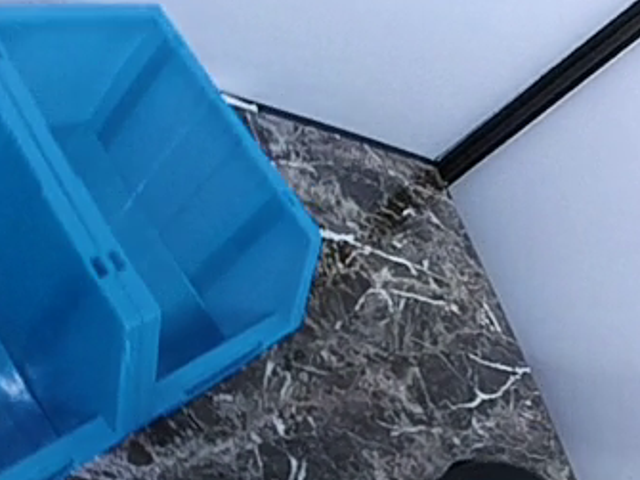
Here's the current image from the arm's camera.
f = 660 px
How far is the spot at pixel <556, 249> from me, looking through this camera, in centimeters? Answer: 80.6 cm
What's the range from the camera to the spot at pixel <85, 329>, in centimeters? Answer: 29.2 cm
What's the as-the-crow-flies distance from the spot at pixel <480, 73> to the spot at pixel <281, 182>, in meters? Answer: 0.460 m
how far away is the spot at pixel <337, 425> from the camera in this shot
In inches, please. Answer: 18.9 in
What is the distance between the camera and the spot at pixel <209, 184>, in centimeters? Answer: 43.2 cm
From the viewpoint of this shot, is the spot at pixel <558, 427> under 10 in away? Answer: No
